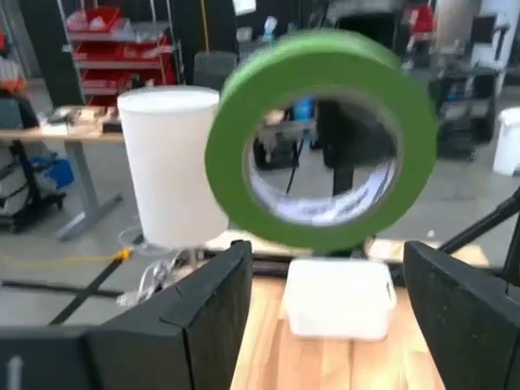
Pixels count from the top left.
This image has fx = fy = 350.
How far does the green tape at (322,63) sit from the gripper fingertips? Give it in m. A rough figure will do. about 0.09 meters
